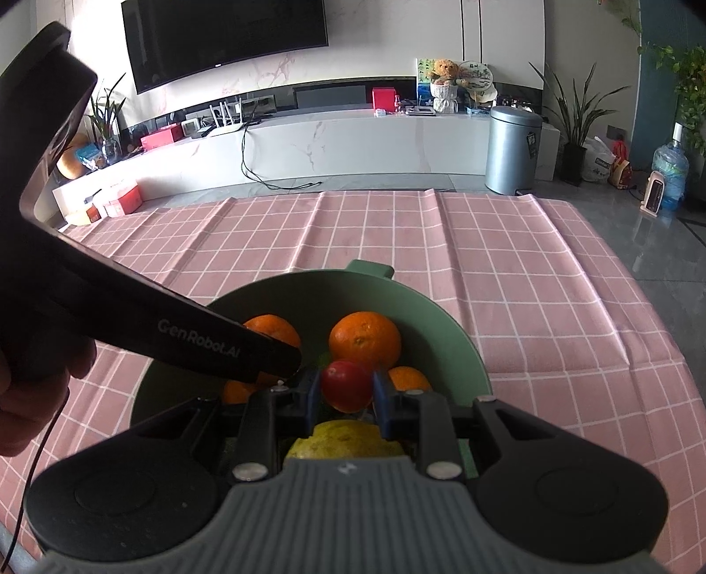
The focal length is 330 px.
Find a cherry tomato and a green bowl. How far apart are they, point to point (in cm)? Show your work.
Cherry tomato: at (347, 383), depth ≈ 13.2 cm
Green bowl: at (312, 300), depth ≈ 22.8 cm
Difference in the image plane ≈ 4.1 cm
Depth difference = 22.8 − 13.2 = 9.6 cm
Total distance = √(difference in the image plane² + depth difference²) = √(4.1² + 9.6²) = 10.4 cm
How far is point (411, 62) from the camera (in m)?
1.389
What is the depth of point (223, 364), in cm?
9.8
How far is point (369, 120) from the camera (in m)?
1.420
